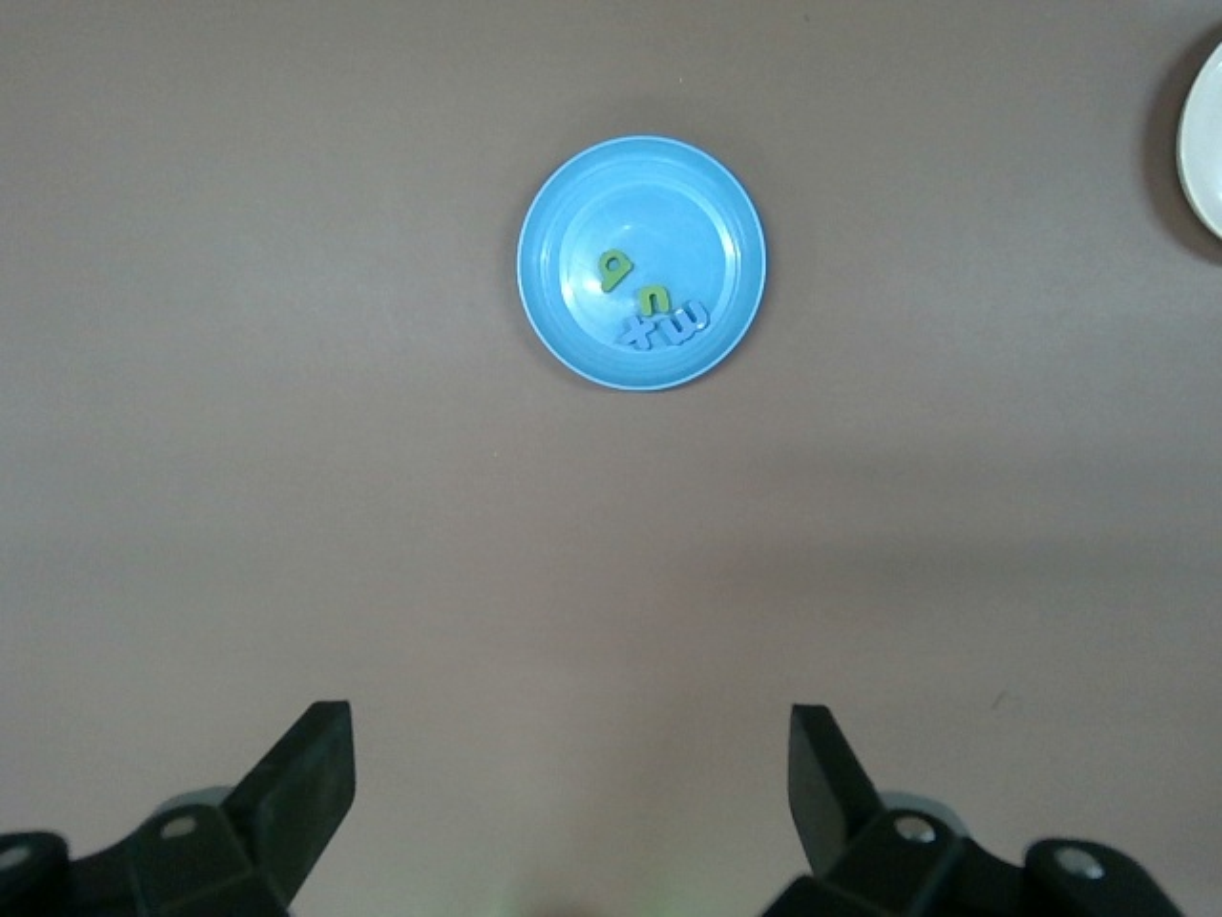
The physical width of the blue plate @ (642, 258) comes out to 0.20 m.
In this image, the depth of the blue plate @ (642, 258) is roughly 0.61 m.
